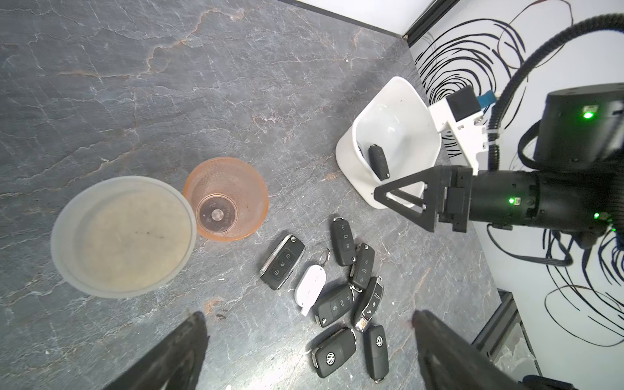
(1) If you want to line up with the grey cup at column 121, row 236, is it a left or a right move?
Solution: Left.
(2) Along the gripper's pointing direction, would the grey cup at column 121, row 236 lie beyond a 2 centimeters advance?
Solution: Yep.
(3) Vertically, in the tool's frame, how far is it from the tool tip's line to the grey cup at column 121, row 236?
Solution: Up by 1.5 centimeters.
